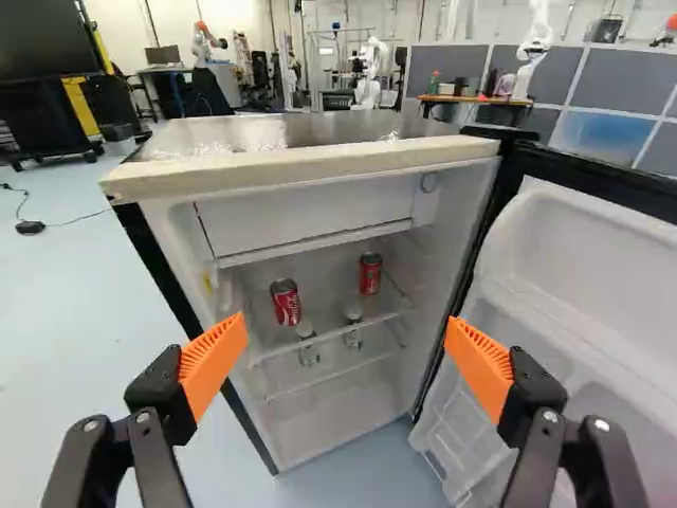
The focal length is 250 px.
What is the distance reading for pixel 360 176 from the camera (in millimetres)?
291

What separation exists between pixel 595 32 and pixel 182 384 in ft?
13.32

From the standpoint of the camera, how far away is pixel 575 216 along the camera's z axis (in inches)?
11.10

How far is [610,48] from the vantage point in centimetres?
222.8

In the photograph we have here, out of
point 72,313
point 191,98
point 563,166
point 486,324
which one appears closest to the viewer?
point 563,166

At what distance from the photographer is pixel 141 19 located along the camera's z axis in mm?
4566

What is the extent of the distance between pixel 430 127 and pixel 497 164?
136 millimetres

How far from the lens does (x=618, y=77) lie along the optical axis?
90.91 inches

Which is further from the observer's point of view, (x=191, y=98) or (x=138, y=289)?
(x=191, y=98)

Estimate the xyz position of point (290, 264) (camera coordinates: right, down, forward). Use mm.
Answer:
(-169, -2, 732)

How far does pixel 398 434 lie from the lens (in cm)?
76.9

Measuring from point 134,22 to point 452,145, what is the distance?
740.0 centimetres

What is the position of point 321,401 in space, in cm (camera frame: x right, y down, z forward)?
(-9.0, 44.5, 82.2)

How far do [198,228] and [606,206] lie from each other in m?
0.47

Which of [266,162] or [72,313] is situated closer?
[266,162]

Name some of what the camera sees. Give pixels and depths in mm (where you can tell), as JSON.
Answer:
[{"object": "silver can", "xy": [308, 347]}, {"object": "fridge", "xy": [318, 434], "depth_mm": 748}, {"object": "red can", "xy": [284, 302], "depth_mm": 540}]

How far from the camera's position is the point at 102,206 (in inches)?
81.99

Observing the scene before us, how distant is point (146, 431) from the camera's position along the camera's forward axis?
94 millimetres
